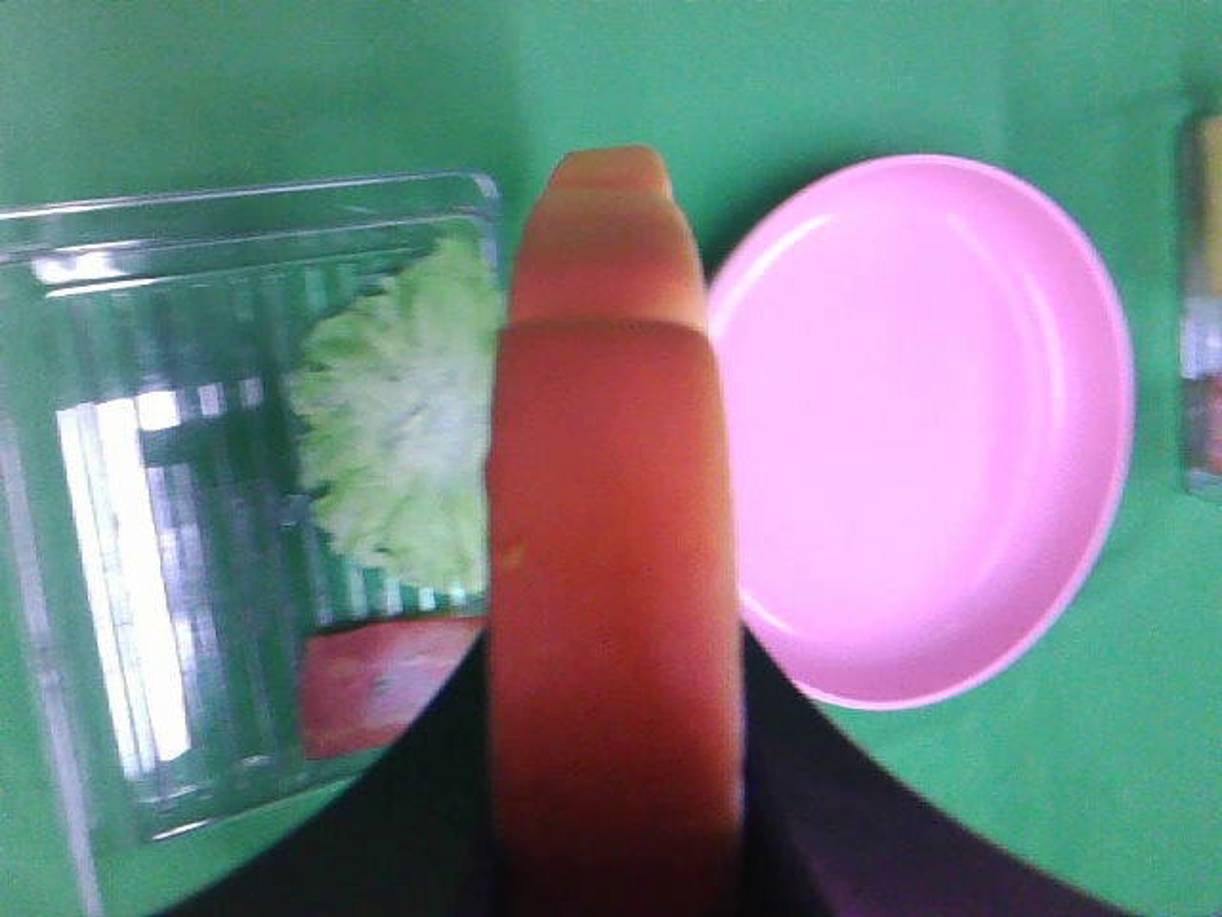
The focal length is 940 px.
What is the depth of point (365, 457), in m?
0.310
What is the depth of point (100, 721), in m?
0.290
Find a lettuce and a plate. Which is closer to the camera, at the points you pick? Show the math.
Lettuce: pixel (392, 386), depth: about 31.1 cm
Plate: pixel (919, 325), depth: about 37.7 cm
Comparison: 31.1 < 37.7
Closer to the camera: lettuce
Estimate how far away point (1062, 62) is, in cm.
39.7
